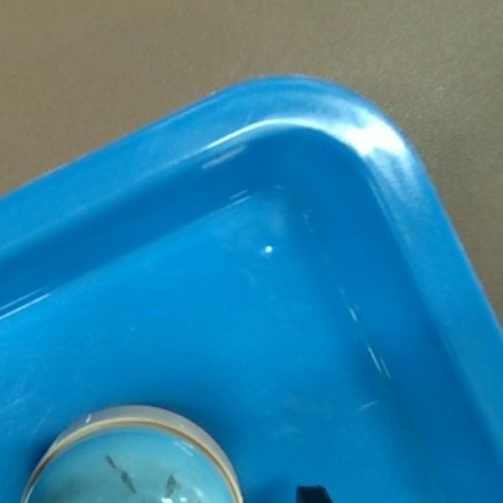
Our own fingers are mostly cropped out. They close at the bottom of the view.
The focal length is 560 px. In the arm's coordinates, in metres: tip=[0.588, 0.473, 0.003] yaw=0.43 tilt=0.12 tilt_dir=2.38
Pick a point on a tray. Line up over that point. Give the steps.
Tray: pixel (248, 267)
Going straight down, the gripper lands at: (134, 499)
Error right in the picture ≈ 0.036 m
Error up in the picture ≈ 0.068 m
Picture right, in the arm's axes = (cos(yaw), sin(yaw)) = (cos(0.43), sin(0.43)) = (0.909, 0.417)
Picture up, in the arm's axes = (-sin(yaw), cos(yaw)) = (-0.417, 0.909)
Move = error right × picture right + error up × picture up = 0.036 × (0.909, 0.417) + 0.068 × (-0.417, 0.909) = (0.004, 0.077) m
New position = tip + move = (0.588, 0.473) + (0.004, 0.077) = (0.592, 0.550) m
Length of the move = √(0.004² + 0.077²) = 0.077 m
Lined up before moving (within 0.02 m)? 0.077 ≥ 0.02, so no
